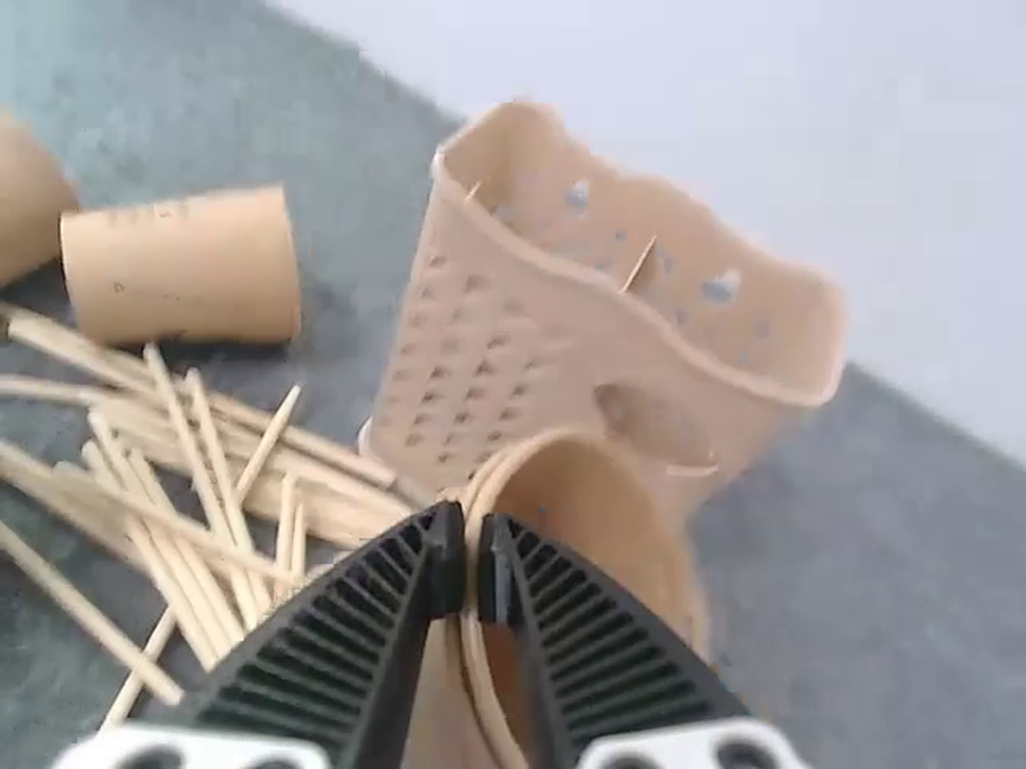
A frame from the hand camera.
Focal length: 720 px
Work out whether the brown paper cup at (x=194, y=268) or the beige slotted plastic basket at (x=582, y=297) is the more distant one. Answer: the brown paper cup
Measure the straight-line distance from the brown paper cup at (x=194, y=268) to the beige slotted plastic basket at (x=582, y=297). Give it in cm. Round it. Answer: 19 centimeters
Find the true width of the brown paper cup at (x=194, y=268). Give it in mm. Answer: 60 millimeters
